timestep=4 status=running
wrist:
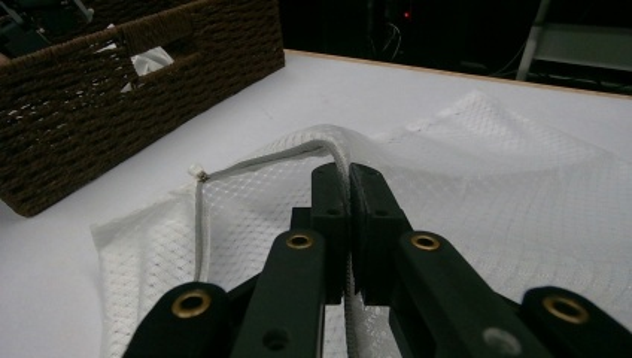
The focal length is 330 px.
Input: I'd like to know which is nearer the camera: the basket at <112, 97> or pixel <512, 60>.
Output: Depth-wise, of the basket at <112, 97> and pixel <512, 60>, the nearer is the basket at <112, 97>.
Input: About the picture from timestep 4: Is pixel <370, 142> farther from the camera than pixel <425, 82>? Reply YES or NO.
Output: NO
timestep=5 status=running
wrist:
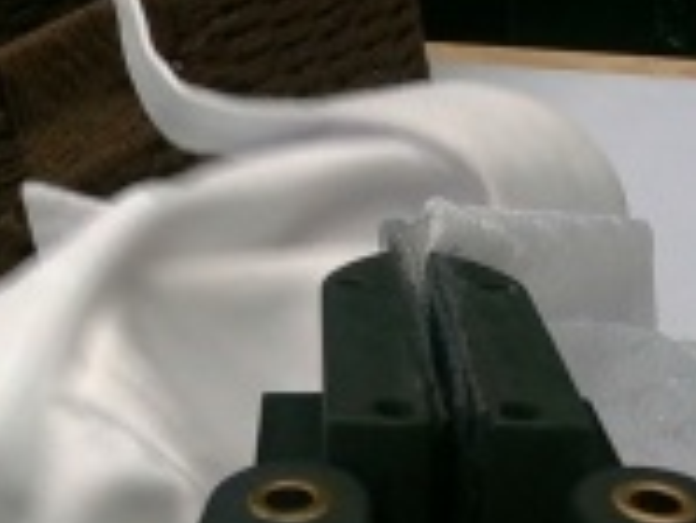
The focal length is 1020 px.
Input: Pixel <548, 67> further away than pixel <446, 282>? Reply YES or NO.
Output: YES
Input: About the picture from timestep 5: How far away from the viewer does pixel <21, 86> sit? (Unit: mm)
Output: The camera is separated from pixel <21, 86> by 347 mm.
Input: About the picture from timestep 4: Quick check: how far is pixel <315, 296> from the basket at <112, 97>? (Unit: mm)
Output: Measured point to point, pixel <315, 296> and the basket at <112, 97> are 341 mm apart.
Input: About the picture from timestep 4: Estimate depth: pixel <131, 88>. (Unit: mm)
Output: Seen from the camera, pixel <131, 88> lies at a depth of 328 mm.
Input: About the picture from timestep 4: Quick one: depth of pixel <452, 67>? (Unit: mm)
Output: The distance between the camera and pixel <452, 67> comes out to 1540 mm.
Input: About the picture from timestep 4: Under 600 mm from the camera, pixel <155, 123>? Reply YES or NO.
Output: YES
